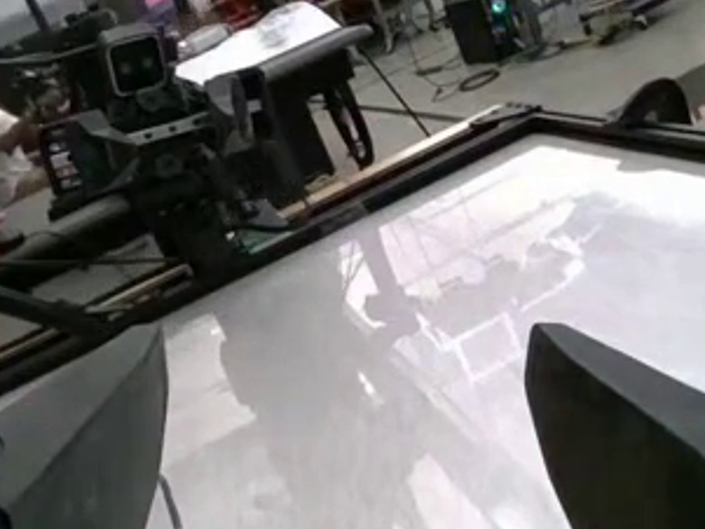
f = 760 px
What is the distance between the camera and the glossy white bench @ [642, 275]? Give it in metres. About 0.49 m.
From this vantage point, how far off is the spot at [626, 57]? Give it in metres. About 4.13 m.
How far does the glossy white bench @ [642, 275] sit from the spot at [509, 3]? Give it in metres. About 4.99 m.
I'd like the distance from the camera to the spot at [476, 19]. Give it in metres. About 5.15 m.
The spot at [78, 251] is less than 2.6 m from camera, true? Yes.
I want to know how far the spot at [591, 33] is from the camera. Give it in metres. About 4.88 m.
